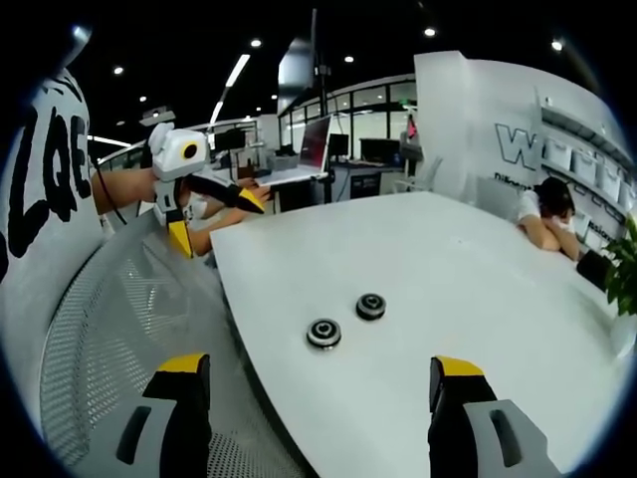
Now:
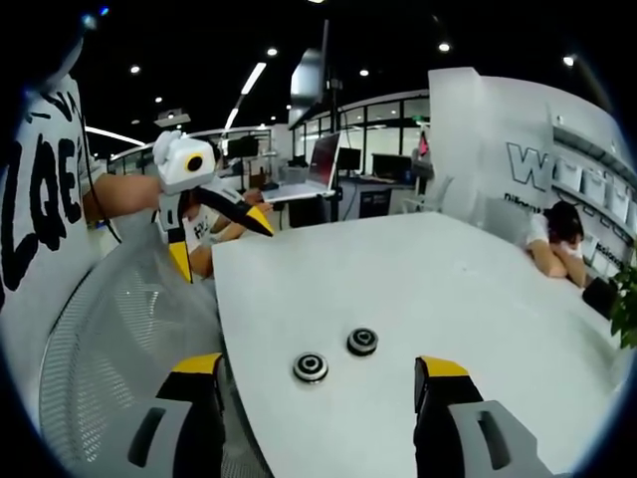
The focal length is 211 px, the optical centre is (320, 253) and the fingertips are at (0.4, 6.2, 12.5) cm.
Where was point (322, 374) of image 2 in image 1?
[335, 339]
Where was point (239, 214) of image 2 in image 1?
[231, 196]
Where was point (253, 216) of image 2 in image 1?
[245, 196]
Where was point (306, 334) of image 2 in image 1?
[315, 302]
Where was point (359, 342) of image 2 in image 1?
[368, 306]
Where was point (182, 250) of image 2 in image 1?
[181, 228]
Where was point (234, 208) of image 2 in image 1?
[226, 191]
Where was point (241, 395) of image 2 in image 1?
[255, 368]
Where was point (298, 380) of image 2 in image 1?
[312, 346]
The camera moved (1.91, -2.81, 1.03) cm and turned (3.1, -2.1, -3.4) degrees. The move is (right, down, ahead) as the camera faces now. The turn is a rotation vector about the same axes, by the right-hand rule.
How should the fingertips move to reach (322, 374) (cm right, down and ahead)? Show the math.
Match in image 1: (335, 339)
Lens distortion: too large to triangulate
Depth ~ 22.3 cm
Right of the camera ~ 0.2 cm
Down from the camera ~ 14.5 cm
Offset = (right, down, depth) - fingertips = (0.2, 14.5, 22.3) - (0.4, 6.2, 12.5) = (-0.2, 8.3, 9.8) cm
Between the fingers? no
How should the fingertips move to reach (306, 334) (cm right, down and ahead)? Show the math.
Match in image 1: (315, 302)
Lens distortion: too large to triangulate
Depth ~ 30.4 cm
Right of the camera ~ -2.2 cm
Down from the camera ~ 12.3 cm
Offset = (right, down, depth) - fingertips = (-2.2, 12.3, 30.4) - (0.4, 6.2, 12.5) = (-2.6, 6.1, 17.9) cm
Between the fingers? no
